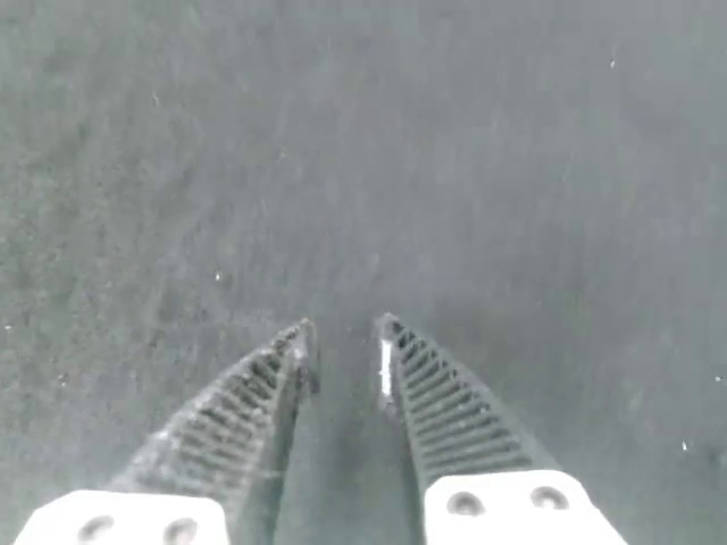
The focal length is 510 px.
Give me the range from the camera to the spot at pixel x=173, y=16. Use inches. Close to 6.7 inches.
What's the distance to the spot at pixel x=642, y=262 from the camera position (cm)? 19.1 centimetres.
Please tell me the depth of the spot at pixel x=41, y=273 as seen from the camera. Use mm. Estimated at 144 millimetres.
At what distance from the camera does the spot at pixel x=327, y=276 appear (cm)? 16.3 centimetres from the camera.
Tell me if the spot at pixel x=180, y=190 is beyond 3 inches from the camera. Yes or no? yes
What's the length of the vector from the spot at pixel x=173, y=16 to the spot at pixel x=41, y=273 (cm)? 9.1 centimetres
